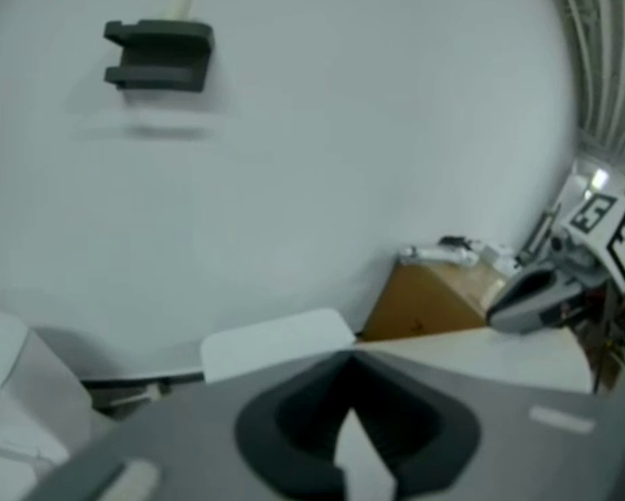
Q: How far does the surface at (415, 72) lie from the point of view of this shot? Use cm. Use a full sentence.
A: The estimated depth of the surface at (415, 72) from the camera is 39.0 cm.
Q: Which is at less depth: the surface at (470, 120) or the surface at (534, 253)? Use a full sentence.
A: Between the surface at (470, 120) and the surface at (534, 253), the one that comes first in depth is the surface at (470, 120).
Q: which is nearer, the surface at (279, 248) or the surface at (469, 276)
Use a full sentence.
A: Checking the surface at (279, 248) against the surface at (469, 276), the one with less depth is the surface at (279, 248).
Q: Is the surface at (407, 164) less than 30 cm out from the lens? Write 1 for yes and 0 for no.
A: 0
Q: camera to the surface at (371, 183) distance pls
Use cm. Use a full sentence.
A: The z-distance from the camera to the surface at (371, 183) is 56.2 cm.
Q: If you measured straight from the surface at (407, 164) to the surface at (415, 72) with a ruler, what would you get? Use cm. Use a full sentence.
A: The actual distance between the surface at (407, 164) and the surface at (415, 72) is close to 27.6 cm.
